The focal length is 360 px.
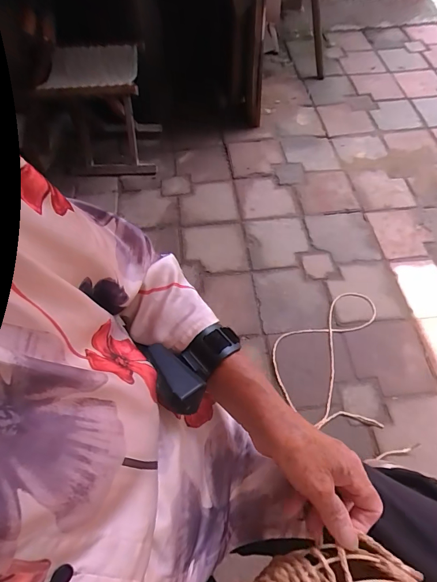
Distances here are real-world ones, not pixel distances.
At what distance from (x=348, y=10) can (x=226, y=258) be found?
77.82 inches

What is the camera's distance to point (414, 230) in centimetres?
116.4

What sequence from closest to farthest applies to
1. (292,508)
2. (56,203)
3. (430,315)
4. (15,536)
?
(15,536)
(56,203)
(292,508)
(430,315)

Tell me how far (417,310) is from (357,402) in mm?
334

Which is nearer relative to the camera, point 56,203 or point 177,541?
point 56,203

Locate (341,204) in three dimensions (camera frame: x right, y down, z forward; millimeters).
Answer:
(414, -294, 1215)

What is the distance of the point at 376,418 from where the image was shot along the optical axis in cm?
86.3

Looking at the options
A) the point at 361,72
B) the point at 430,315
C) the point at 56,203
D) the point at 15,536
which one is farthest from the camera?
the point at 361,72

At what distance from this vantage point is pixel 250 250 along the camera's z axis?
1114mm

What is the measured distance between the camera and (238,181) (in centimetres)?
129.8

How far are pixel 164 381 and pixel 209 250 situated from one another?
0.821 m

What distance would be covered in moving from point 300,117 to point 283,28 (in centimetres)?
85.7

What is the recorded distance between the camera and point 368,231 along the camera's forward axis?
114.8 cm

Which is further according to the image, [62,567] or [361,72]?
[361,72]

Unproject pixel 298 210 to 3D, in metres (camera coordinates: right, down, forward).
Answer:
(0.270, -0.270, 1.205)

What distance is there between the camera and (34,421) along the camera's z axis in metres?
0.195

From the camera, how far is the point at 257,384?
31.5 centimetres

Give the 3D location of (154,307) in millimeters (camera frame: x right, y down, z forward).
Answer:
(-64, 17, 360)

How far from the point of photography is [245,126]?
151.2 centimetres

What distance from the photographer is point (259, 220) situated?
1185 millimetres

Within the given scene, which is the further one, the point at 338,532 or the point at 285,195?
the point at 285,195

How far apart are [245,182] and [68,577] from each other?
1236 mm

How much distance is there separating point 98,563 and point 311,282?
935 millimetres
